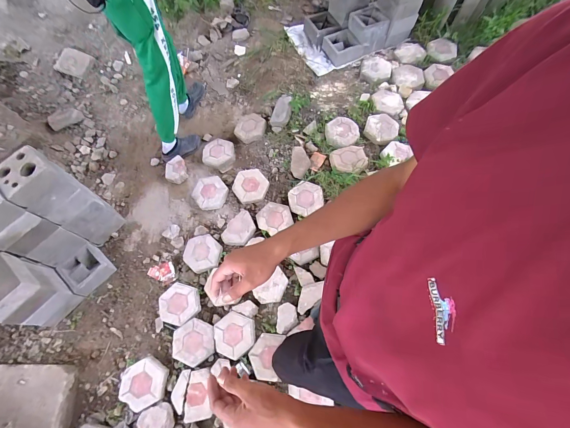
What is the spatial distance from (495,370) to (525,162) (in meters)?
0.12

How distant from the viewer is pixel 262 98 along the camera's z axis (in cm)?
189.3

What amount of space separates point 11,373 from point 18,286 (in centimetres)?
49.0

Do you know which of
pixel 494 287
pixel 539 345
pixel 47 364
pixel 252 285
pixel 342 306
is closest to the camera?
pixel 539 345

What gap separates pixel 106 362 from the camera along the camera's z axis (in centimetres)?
138.5

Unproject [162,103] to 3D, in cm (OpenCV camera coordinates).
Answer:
(-66.2, -59.9, 150.9)

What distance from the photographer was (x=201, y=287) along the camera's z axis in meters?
1.51

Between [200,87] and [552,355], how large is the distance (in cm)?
215.3

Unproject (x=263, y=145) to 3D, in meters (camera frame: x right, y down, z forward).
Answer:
(-0.139, -0.436, 1.776)

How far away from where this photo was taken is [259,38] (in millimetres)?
2029

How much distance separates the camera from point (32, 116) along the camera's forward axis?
1.90 meters

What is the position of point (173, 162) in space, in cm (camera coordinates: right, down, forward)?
(-70.9, -32.9, 177.2)

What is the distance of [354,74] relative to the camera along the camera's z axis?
1969 mm

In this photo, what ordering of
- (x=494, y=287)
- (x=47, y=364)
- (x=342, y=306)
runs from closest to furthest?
(x=494, y=287)
(x=342, y=306)
(x=47, y=364)

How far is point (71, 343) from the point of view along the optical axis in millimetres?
1420

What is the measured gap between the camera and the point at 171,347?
1.40 meters

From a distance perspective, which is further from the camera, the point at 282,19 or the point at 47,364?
the point at 282,19

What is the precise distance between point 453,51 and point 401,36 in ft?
1.31

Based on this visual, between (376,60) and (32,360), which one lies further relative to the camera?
(376,60)

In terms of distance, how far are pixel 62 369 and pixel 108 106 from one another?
5.504 feet

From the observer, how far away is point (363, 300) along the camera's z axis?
329mm

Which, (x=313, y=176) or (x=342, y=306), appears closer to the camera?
(x=342, y=306)

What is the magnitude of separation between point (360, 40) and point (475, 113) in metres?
2.23
